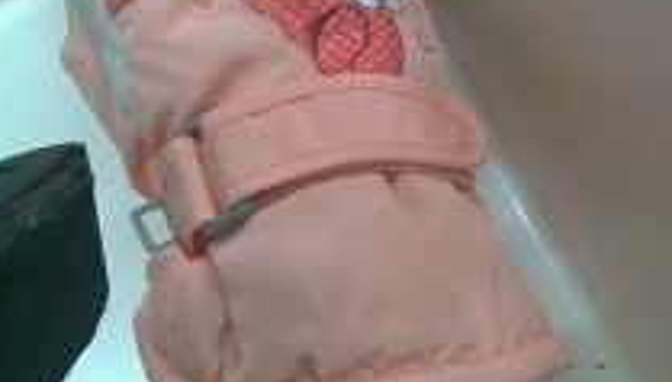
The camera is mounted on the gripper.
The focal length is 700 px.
| depth reading for the peach-pink padded glove seen at (300, 174) | 13.3 cm. |
| range the peach-pink padded glove seen at (300, 174) to pixel (287, 261) | 1.7 cm. |
| range pixel (323, 85) to pixel (522, 229) | 11.5 cm. |
| spatial distance pixel (239, 33) to pixel (200, 348) | 6.5 cm. |
| camera depth of pixel (522, 229) | 23.0 cm. |
